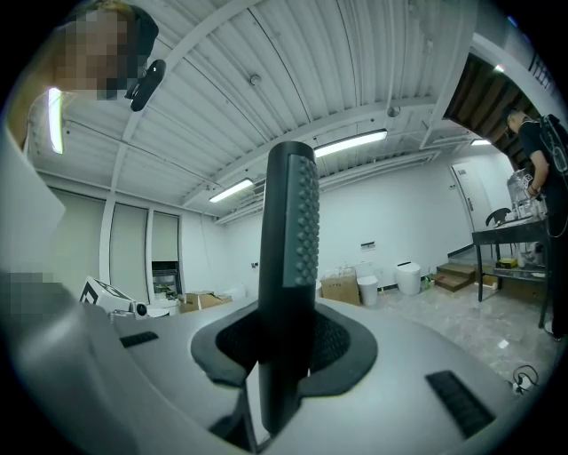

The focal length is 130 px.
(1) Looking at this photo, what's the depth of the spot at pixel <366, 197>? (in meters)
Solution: Relative to the camera, the spot at pixel <366, 197> sits at a depth of 2.70 m.
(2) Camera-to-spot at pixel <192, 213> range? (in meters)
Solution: The camera is separated from the spot at pixel <192, 213> by 3.36 m.
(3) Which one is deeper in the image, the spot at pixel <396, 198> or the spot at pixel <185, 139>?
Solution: Between the spot at pixel <185, 139> and the spot at pixel <396, 198>, the more distant from the lens is the spot at pixel <396, 198>.
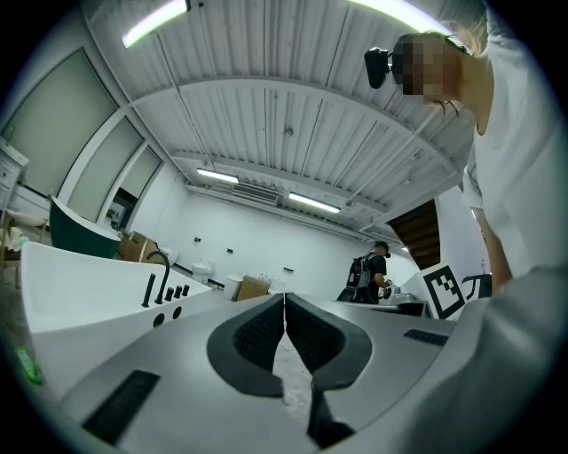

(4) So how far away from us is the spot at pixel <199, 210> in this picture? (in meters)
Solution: Relative to the camera, the spot at pixel <199, 210> sits at a depth of 3.96 m.
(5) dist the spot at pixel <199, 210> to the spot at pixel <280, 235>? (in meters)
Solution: The spot at pixel <280, 235> lies at a distance from the spot at pixel <199, 210> of about 2.80 m.
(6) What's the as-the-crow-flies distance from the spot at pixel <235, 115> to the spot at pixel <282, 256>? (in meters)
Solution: The actual distance between the spot at pixel <235, 115> and the spot at pixel <282, 256> is close to 3.45 m.
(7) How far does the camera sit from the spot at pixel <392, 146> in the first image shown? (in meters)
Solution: Judging by eye, the spot at pixel <392, 146> in the first image shown is 2.19 m from the camera.
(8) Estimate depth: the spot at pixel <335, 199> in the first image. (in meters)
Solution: The camera is separated from the spot at pixel <335, 199> in the first image by 2.99 m.
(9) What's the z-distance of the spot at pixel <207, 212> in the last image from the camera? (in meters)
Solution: The distance from the camera to the spot at pixel <207, 212> in the last image is 3.97 m.
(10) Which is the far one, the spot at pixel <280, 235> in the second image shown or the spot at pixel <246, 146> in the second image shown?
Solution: Between the spot at pixel <246, 146> in the second image shown and the spot at pixel <280, 235> in the second image shown, the one that lies farther from the camera is the spot at pixel <280, 235> in the second image shown.
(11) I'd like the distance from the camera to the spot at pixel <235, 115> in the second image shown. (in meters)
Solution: The distance between the lens and the spot at pixel <235, 115> in the second image shown is 1.66 m.
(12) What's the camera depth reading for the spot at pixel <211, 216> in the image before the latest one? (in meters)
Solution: The distance between the lens and the spot at pixel <211, 216> in the image before the latest one is 3.95 m.
